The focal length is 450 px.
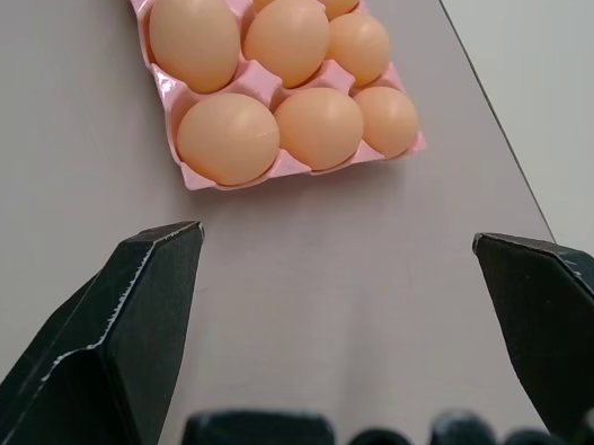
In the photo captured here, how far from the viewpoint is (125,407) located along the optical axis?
0.063m

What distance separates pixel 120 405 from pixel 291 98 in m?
0.171

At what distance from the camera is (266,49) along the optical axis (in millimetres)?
212

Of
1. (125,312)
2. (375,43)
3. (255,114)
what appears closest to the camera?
(125,312)

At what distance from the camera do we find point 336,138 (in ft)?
0.668

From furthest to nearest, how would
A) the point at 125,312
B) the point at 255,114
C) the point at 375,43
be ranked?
the point at 375,43
the point at 255,114
the point at 125,312

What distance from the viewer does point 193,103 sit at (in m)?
0.198

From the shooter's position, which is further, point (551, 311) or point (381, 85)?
point (381, 85)

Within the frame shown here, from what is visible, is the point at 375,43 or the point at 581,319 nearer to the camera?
the point at 581,319

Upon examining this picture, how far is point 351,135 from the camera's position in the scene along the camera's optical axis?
206mm

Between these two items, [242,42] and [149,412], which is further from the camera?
[242,42]

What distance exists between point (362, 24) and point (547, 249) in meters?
0.195

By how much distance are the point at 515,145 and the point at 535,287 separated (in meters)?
0.286

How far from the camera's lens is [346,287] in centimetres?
21.0

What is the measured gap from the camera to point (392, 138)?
224 mm

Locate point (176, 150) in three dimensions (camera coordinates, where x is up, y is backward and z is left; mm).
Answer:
(31, -193, 52)

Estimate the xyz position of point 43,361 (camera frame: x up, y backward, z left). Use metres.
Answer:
(-0.017, -0.056, 0.032)

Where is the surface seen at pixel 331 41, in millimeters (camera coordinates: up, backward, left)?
(96, -231, -18)

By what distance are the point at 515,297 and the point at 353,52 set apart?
182 mm

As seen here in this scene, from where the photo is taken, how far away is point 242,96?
0.190 m

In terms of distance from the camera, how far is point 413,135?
0.230 meters

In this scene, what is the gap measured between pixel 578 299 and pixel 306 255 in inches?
5.91
